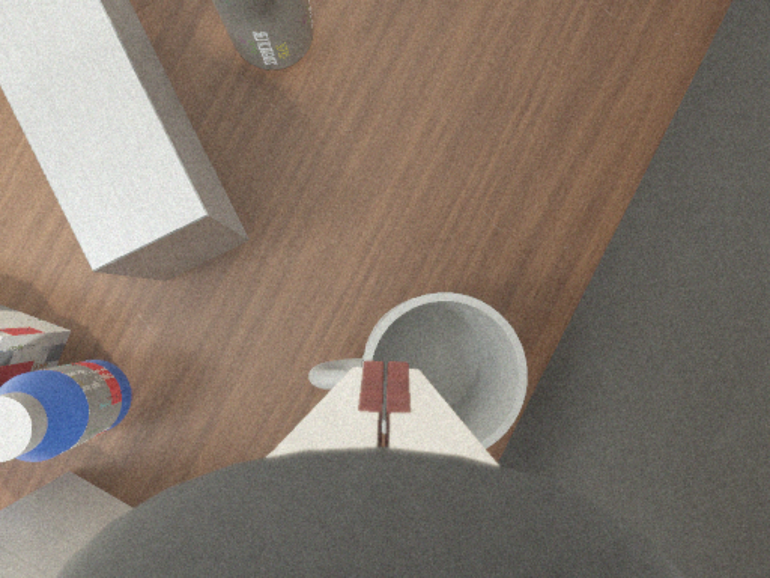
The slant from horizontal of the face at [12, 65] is 0°.
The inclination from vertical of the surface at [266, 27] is 0°.
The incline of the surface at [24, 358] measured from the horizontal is 90°.
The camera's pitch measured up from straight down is 3°.
